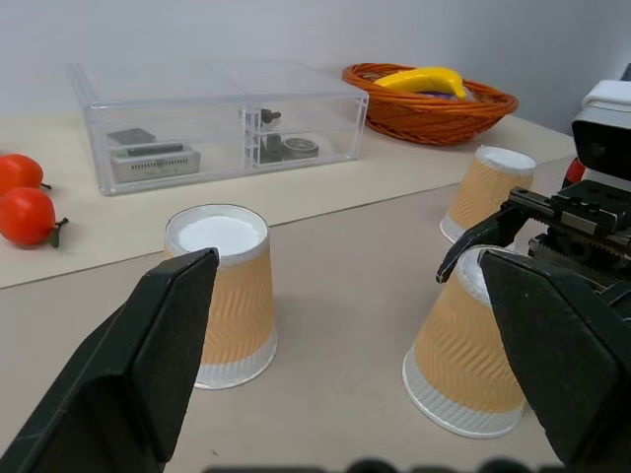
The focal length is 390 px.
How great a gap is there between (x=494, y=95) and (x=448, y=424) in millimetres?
650

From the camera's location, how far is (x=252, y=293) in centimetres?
20.3

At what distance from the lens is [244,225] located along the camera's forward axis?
210 mm

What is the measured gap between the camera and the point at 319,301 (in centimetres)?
28.5

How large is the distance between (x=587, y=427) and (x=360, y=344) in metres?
0.194

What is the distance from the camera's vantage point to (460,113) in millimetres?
543

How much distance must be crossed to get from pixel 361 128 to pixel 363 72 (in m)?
0.291

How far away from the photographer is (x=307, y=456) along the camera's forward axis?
19.0cm

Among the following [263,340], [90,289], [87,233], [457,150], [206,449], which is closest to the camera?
[206,449]

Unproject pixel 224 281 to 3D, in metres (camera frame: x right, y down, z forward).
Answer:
(-0.045, 0.021, 0.191)

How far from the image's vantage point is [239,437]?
0.195 meters

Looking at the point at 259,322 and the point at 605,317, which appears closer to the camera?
the point at 605,317

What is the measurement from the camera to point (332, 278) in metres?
0.308

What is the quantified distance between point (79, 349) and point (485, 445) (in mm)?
212

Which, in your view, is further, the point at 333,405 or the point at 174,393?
the point at 333,405

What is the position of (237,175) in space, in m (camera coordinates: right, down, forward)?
(-0.090, -0.070, 0.442)

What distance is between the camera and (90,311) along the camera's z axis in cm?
25.3

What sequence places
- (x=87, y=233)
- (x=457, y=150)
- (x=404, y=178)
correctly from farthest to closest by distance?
(x=457, y=150) > (x=404, y=178) > (x=87, y=233)

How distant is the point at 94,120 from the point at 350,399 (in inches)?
12.43

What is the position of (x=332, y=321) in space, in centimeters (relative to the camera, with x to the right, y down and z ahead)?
(1.1, 5.8, 26.9)

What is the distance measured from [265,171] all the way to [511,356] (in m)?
0.400

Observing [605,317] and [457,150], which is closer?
[605,317]

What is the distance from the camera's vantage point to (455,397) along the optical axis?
0.205 metres
